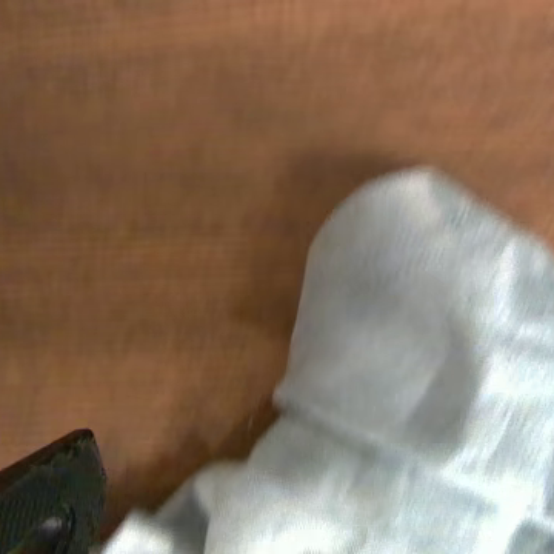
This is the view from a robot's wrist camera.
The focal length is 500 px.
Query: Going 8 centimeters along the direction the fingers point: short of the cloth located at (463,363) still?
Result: no
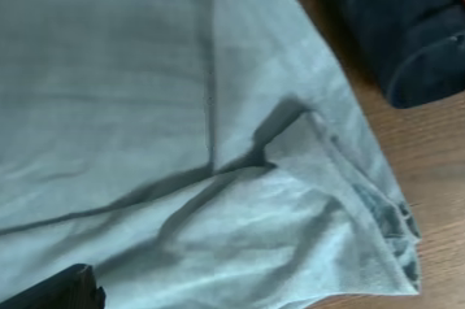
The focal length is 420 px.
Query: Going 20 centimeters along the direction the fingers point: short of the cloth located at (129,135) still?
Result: no
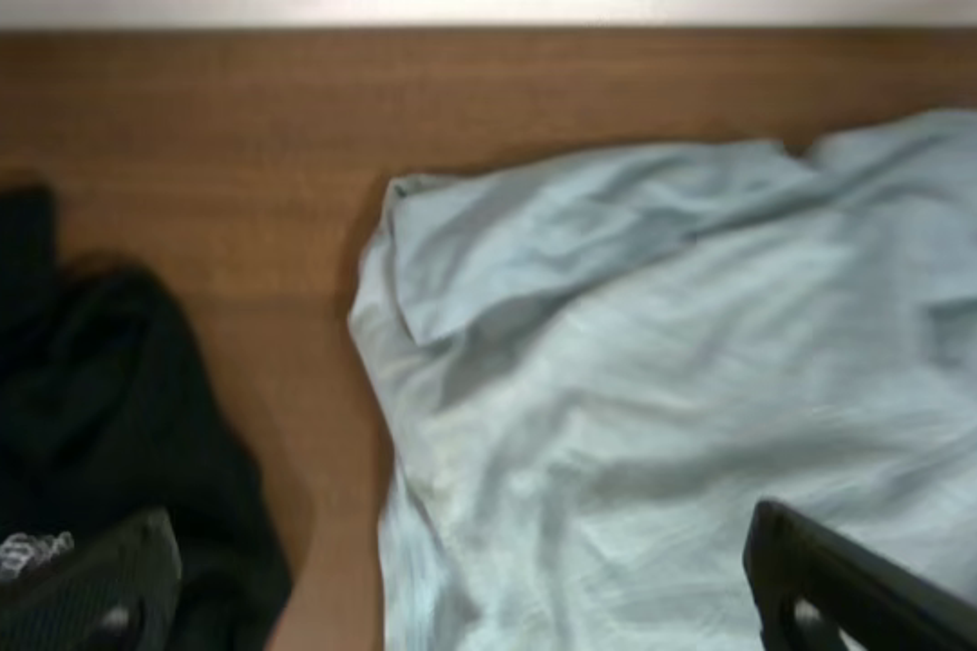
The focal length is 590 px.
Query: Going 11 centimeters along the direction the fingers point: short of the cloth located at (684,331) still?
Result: yes
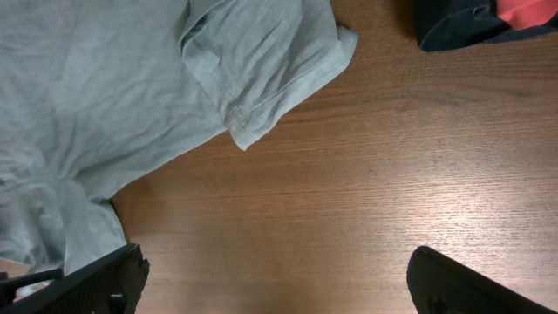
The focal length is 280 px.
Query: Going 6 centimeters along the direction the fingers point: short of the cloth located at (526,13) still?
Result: yes
